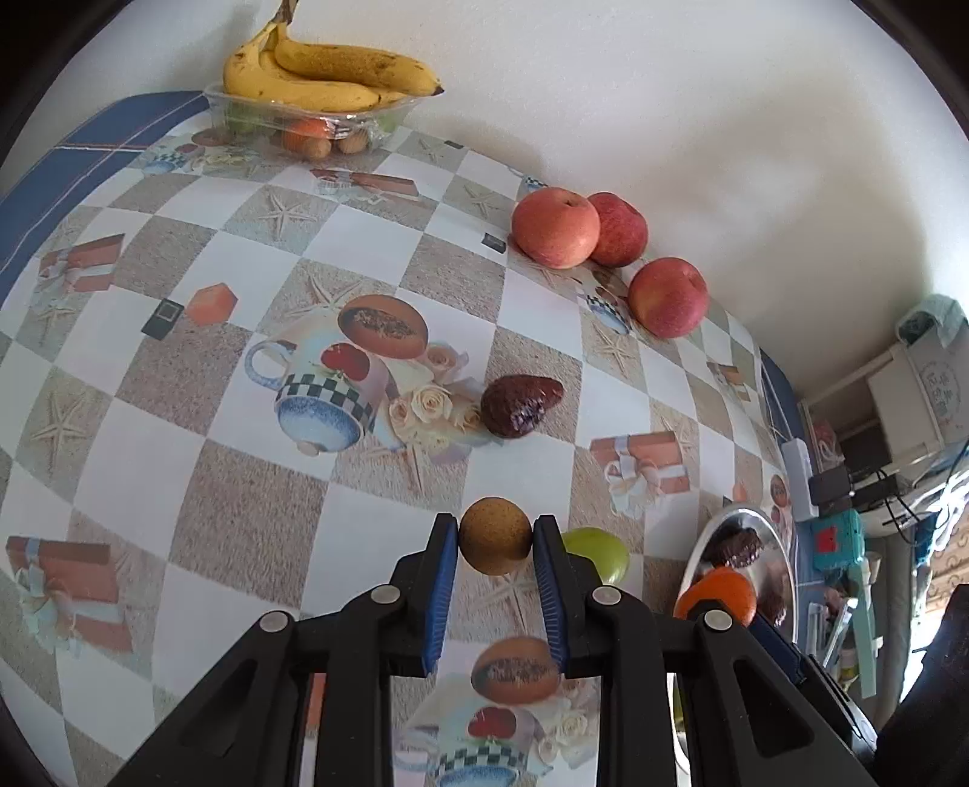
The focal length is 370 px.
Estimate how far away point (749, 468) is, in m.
0.322
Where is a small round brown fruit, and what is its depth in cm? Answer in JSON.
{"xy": [495, 534], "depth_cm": 11.6}
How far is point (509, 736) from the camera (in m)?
0.144
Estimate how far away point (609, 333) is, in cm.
28.9
